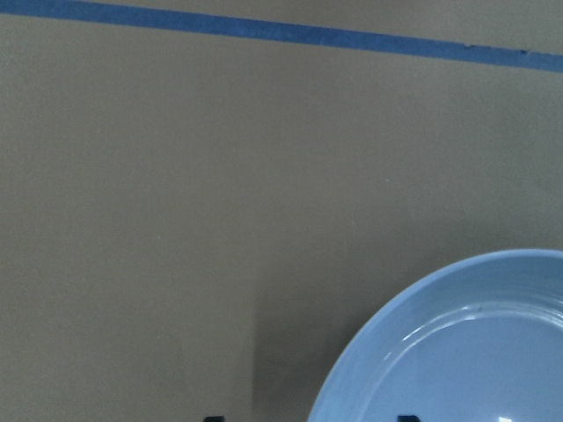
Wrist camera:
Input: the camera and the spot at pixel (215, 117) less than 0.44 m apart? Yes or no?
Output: Yes.
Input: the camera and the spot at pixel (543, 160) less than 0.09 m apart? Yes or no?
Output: No.
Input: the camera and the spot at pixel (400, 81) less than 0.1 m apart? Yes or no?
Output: No.
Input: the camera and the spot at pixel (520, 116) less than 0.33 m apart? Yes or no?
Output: Yes.
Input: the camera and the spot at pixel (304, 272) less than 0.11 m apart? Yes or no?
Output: No.
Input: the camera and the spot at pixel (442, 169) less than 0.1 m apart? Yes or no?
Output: No.
